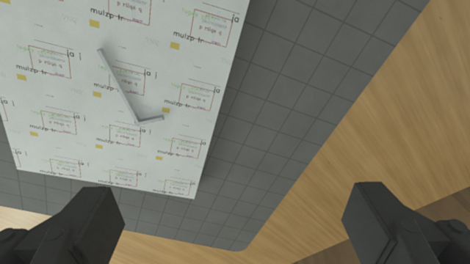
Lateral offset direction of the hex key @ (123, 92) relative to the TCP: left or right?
left
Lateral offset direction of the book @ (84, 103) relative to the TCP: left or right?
left
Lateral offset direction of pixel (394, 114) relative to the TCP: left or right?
right
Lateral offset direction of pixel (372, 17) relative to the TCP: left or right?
right
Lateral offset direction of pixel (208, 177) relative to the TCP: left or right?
left
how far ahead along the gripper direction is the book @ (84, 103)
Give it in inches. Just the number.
4.0
